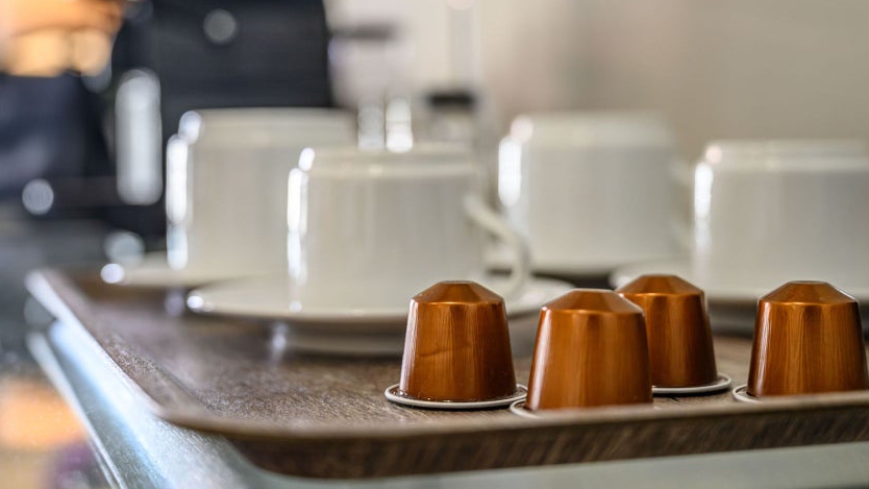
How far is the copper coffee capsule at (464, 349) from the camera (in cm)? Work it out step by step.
Opposite edges: (457, 280), (457, 403)
Physical size: about 4.3 cm
Size in pixels = 403 - 280 = 123 px
Focal length: about 1260 px
Depth = focal length * physical size / size in pixels = 1260 * 4.3 / 123 = 44.0 cm
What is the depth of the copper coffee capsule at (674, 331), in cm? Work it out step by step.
Opposite edges: (654, 274), (696, 388)
Physical size: about 4.4 cm
Size in pixels = sqrt((696 - 654)^2 + (388 - 274)^2) = 121 px
Depth = focal length * physical size / size in pixels = 1260 * 4.4 / 121 = 45.8 cm
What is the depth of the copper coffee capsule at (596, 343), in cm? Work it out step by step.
Opposite edges: (533, 350), (648, 350)
Physical size: about 3.6 cm
Size in pixels = 648 - 533 = 115 px
Depth = focal length * physical size / size in pixels = 1260 * 3.6 / 115 = 39.4 cm
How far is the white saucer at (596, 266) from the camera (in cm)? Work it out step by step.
Opposite edges: (487, 256), (684, 256)
Physical size: about 12.4 cm
Size in pixels = 684 - 487 = 197 px
Depth = focal length * physical size / size in pixels = 1260 * 12.4 / 197 = 79.3 cm
